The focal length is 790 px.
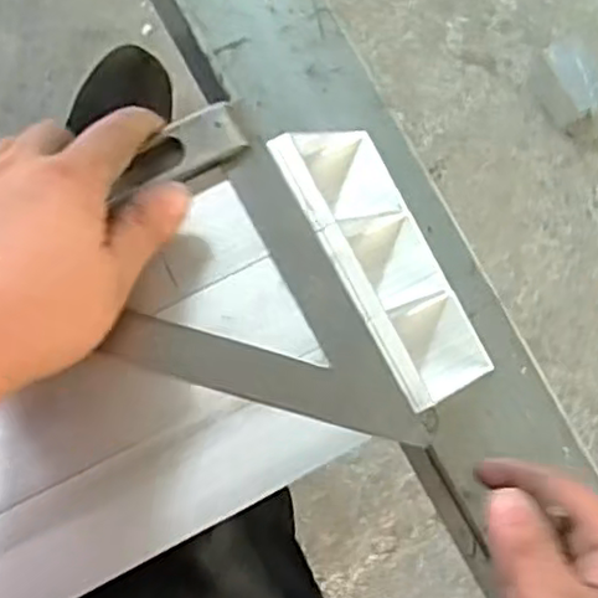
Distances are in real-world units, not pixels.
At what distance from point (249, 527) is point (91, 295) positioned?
0.178 metres

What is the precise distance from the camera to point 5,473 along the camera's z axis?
371mm

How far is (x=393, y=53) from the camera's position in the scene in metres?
0.921

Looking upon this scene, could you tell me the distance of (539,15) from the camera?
0.936 m

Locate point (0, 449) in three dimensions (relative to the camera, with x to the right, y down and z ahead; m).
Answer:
(-0.139, 0.072, 0.371)

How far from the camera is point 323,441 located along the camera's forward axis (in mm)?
368

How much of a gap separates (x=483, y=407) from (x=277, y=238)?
0.146 meters

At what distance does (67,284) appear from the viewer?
0.316 meters

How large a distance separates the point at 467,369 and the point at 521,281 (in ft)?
1.587

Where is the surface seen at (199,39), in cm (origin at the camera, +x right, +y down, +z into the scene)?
(-5.4, -14.1, 45.8)

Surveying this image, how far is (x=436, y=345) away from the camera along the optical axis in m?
0.435

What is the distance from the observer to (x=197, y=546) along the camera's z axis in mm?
401

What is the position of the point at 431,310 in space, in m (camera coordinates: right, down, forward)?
(0.074, 0.008, 0.436)

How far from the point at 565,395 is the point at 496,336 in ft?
1.577

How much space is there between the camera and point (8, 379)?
30.2 centimetres

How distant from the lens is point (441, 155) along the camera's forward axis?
898mm

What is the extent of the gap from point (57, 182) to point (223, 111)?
95mm
